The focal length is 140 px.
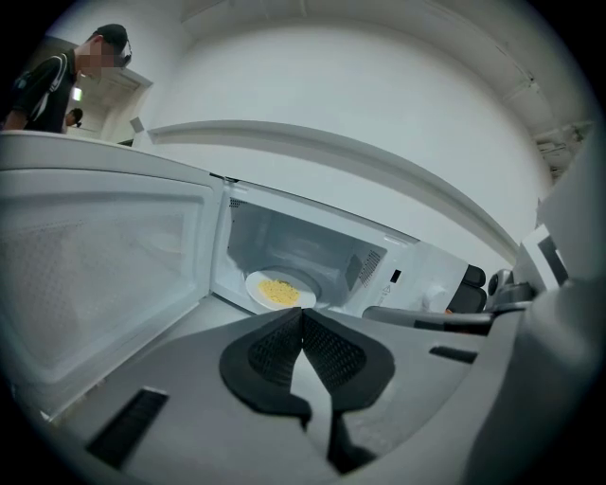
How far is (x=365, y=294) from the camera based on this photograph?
231 millimetres

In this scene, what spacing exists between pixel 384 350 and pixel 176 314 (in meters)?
0.290

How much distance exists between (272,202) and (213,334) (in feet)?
0.638

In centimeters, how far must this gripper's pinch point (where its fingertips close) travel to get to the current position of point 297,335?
2.6

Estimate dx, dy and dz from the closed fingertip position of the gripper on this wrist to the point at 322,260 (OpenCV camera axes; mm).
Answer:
(64, 19, 399)

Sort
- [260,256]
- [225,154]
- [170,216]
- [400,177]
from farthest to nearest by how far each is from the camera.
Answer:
[260,256] > [225,154] > [400,177] > [170,216]

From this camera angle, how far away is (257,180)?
0.708ft

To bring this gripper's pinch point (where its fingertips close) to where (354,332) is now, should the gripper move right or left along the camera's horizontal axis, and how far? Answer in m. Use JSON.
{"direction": "right", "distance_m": 0.022}

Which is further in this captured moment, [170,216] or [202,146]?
[202,146]

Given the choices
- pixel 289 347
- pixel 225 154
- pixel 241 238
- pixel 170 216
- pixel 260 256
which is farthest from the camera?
pixel 260 256

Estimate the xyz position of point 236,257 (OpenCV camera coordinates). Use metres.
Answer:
(-0.173, 0.043, 0.354)

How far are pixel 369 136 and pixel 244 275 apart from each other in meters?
0.366

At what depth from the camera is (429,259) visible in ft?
0.538

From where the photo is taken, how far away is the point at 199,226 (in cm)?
19.8

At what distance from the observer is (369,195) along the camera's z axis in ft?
0.626

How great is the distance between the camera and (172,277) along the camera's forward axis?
17.1cm

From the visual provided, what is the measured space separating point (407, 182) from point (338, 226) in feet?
0.415

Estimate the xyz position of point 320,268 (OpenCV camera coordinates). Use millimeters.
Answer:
(65, 100, 507)

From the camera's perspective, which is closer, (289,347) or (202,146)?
(289,347)

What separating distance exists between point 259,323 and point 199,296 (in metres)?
0.241

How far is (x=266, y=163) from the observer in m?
0.209

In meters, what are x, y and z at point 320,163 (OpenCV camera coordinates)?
(0.027, -0.114, 0.195)

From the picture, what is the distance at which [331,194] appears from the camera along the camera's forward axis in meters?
0.200

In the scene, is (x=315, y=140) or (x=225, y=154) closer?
(x=315, y=140)

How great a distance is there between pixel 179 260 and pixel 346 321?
23.9 centimetres

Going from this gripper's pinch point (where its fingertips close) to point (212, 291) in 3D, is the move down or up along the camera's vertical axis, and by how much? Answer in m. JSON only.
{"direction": "down", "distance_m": 0.057}

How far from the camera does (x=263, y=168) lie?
21.1cm
